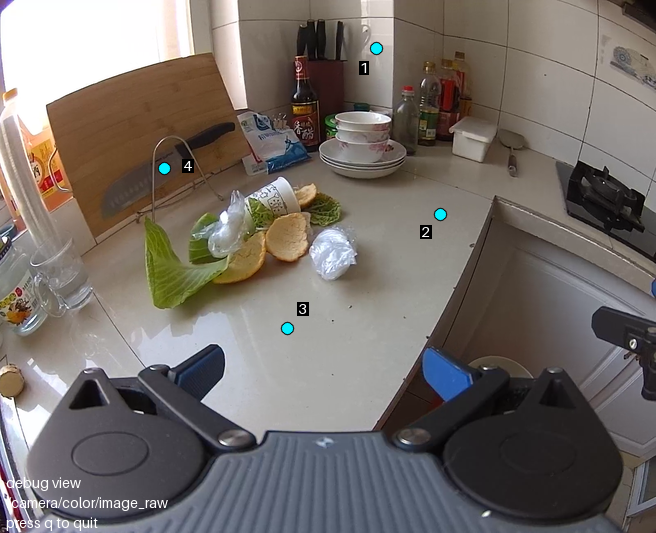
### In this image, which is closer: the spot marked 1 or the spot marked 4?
spot marked 4

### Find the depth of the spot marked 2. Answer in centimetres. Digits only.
48.7

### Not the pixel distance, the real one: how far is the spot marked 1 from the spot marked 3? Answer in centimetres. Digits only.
69.3

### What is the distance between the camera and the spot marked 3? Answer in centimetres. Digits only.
32.2

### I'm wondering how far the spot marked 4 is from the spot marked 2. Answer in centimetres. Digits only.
47.7

